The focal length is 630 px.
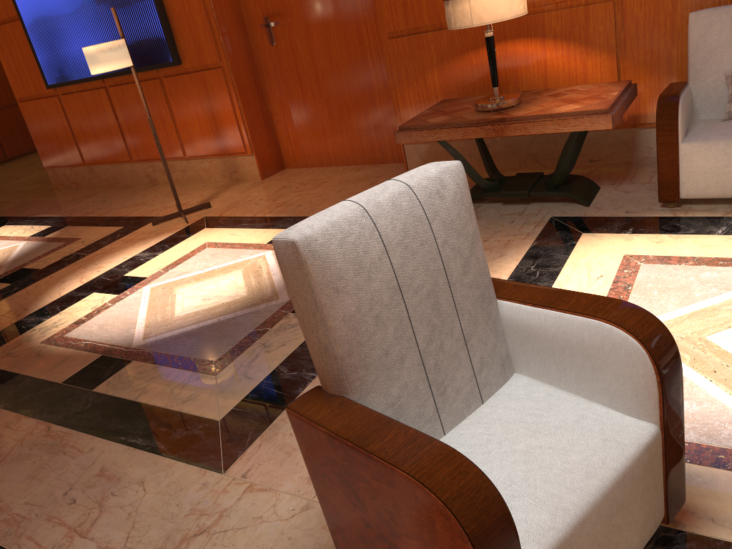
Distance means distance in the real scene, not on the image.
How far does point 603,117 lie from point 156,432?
2557 millimetres

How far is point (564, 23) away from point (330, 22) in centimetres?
200

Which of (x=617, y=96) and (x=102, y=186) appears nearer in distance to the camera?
(x=617, y=96)

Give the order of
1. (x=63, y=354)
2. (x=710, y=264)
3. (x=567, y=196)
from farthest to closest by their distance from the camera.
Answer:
(x=567, y=196) → (x=63, y=354) → (x=710, y=264)

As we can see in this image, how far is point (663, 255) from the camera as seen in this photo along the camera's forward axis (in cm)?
294

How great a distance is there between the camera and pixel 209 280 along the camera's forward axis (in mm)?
3823

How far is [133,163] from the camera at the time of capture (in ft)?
21.8

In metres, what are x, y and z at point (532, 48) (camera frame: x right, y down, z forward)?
(1.08, -1.30, 4.10)

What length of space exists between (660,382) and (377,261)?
0.69 m

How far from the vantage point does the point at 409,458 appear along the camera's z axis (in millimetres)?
1164

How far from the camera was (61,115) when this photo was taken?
6825 mm

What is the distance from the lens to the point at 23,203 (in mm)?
7145

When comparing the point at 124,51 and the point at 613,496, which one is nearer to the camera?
the point at 613,496

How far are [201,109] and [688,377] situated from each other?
4775 millimetres

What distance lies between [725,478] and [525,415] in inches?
25.9

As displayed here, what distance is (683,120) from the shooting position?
323cm

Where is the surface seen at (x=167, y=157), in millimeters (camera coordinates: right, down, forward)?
(-1965, -907, 6274)

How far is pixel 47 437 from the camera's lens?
8.53 feet

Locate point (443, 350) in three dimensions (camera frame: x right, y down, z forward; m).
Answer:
(0.19, 0.25, 1.54)

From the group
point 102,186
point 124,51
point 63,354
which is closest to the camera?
point 63,354

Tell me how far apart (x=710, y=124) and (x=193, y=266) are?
3.13m

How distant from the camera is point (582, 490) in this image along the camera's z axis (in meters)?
1.32

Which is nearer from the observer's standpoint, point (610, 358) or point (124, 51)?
point (610, 358)
